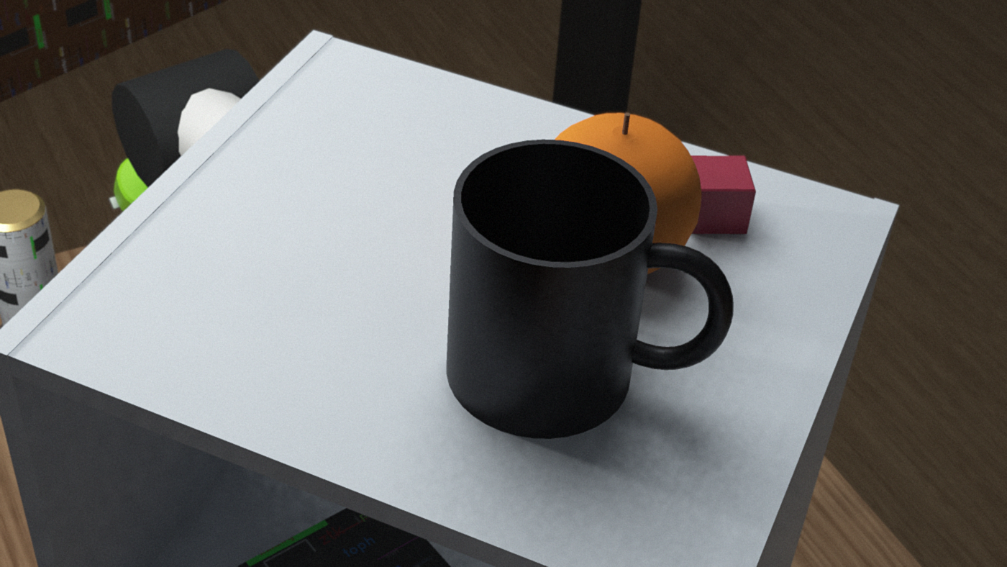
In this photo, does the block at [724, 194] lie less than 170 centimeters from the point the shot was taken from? yep
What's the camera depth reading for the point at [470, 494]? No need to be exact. 59 centimeters
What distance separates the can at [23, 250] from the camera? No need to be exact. 120 centimeters
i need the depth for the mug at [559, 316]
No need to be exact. 57 centimeters
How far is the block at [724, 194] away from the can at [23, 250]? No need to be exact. 70 centimeters
